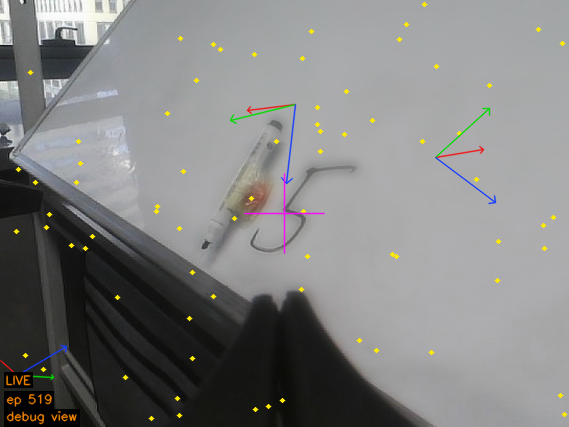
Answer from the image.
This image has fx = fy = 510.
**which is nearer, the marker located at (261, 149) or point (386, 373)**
Point (386, 373) is closer.

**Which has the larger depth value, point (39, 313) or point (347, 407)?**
I'd go with point (39, 313).

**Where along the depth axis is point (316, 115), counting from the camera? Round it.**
Roughly 18 inches.

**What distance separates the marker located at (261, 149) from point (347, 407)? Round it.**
About 16 inches apart.

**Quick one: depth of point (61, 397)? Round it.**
38 inches, roughly.

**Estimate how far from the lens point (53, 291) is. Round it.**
Depth: 37 inches.

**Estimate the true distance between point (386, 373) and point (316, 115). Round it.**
roughly 10 inches

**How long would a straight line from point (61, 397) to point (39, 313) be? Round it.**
Straight line: 7 inches.

